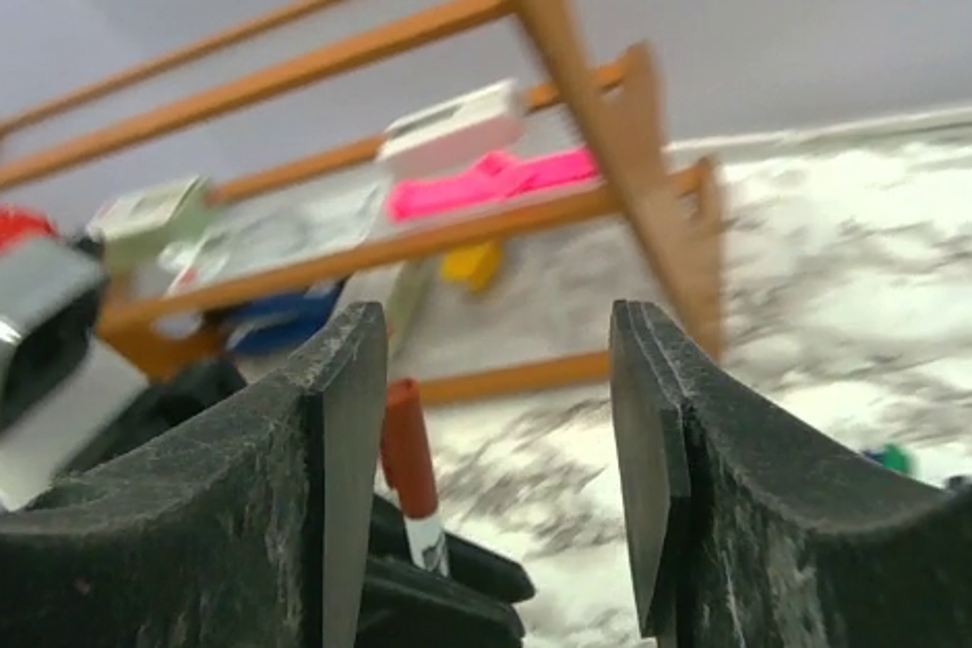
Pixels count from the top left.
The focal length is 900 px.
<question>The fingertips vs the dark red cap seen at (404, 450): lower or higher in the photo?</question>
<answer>Higher.</answer>
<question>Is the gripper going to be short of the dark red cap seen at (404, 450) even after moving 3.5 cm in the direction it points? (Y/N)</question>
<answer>N.</answer>
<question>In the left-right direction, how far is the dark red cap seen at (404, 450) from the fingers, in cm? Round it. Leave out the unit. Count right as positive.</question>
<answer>-3</answer>
